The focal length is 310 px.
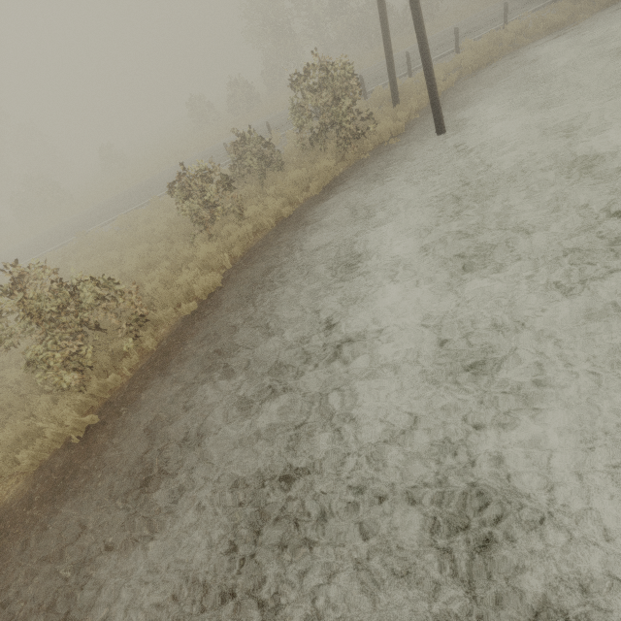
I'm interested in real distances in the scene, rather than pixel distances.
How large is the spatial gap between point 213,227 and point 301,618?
9154mm

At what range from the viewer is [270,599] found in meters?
3.25

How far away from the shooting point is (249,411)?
16.4 feet

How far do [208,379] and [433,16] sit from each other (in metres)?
33.2

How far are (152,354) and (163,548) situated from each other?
4.04m

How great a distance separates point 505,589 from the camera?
2.76 meters

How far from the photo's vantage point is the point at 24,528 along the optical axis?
4.90 meters

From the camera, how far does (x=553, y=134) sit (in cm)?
771

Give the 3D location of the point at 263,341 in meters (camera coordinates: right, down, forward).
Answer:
(-0.92, 0.60, 6.08)

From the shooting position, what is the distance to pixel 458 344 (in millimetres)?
4590

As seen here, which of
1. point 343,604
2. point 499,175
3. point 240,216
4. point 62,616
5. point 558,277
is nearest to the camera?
point 343,604

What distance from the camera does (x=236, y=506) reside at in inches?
158

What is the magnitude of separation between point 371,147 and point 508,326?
8.92 meters

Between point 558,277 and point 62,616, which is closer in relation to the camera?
point 62,616

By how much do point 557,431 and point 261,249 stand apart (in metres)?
7.39

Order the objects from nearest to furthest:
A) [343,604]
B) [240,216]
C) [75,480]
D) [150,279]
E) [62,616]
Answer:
[343,604] < [62,616] < [75,480] < [150,279] < [240,216]

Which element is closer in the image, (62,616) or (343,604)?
(343,604)

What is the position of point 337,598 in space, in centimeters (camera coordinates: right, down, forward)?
(27, 286, 309)

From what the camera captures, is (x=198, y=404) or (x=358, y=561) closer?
(x=358, y=561)

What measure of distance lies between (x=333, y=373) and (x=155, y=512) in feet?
10.4

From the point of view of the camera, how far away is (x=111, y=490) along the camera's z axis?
191 inches

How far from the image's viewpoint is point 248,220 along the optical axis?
9.98 m
